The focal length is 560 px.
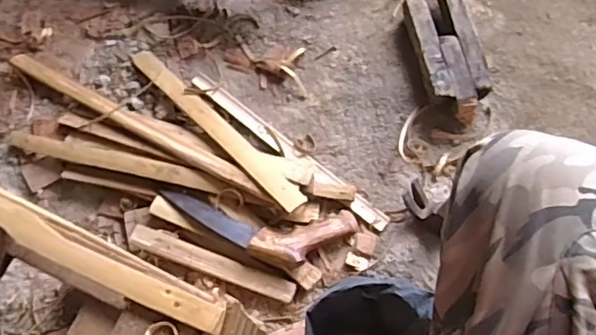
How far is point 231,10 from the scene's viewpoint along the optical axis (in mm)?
973

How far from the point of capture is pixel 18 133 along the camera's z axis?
0.865 m

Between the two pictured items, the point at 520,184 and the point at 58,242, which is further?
the point at 58,242

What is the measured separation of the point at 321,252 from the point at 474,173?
0.417 metres

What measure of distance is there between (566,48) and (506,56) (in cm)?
10.2

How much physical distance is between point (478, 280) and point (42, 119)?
0.719 m

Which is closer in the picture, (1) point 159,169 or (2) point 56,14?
(1) point 159,169

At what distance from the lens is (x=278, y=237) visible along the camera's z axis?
786 mm

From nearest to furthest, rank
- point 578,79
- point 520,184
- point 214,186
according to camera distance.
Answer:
1. point 520,184
2. point 214,186
3. point 578,79

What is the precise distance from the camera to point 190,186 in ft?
2.698

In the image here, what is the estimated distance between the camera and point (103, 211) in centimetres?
84.6

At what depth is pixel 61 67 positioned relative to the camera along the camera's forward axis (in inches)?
35.57

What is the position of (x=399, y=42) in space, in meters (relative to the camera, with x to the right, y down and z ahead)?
(0.170, -0.209, 0.935)

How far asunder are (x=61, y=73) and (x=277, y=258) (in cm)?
46.2

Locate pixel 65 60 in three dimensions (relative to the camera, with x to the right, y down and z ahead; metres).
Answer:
(-0.380, -0.175, 0.913)

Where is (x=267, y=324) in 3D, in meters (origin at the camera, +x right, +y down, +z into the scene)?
(-0.043, 0.221, 0.787)

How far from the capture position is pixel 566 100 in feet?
2.909

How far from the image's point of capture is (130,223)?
84.2 centimetres

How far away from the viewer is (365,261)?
2.655 ft

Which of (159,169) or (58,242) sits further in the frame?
(159,169)

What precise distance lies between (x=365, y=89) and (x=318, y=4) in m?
0.182

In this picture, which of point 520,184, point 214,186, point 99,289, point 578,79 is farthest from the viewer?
point 578,79

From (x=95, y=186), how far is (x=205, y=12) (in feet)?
1.173
